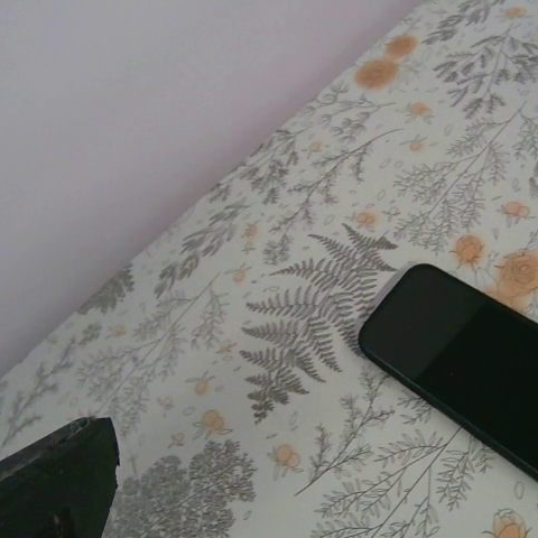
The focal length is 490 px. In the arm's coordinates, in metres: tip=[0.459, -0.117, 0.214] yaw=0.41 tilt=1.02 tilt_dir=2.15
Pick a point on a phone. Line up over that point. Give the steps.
Phone: at (513, 381)
Where the gripper would land: (444, 523)
Error right in the picture ~ 0.049 m
Error up in the picture ~ 0.070 m
Picture right, in the arm's axes = (cos(yaw), sin(yaw)) = (cos(0.41), sin(0.41)) = (0.917, 0.399)
Picture up, in the arm's axes = (-sin(yaw), cos(yaw)) = (-0.399, 0.917)
Move = error right * picture right + error up * picture up = 0.049 * (0.917, 0.399) + 0.070 * (-0.399, 0.917) = (0.017, 0.084) m
Target = tip + move = (0.459, -0.117) + (0.017, 0.084) = (0.476, -0.033) m
Distance to move = sqrt(0.017**2 + 0.084**2) = 0.086 m
Lined up before moving (within 0.02 m)? 0.086 >= 0.02, so no
